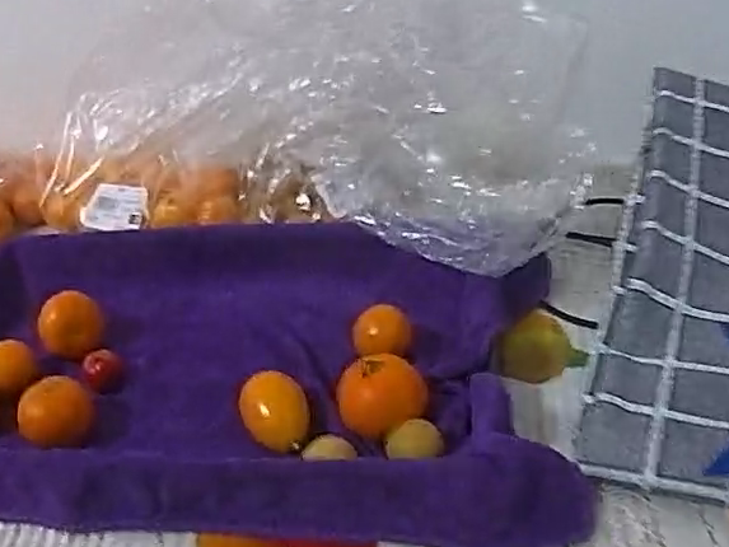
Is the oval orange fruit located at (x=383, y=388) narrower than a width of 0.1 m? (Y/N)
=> Y
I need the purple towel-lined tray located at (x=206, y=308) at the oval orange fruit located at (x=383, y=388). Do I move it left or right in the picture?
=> right
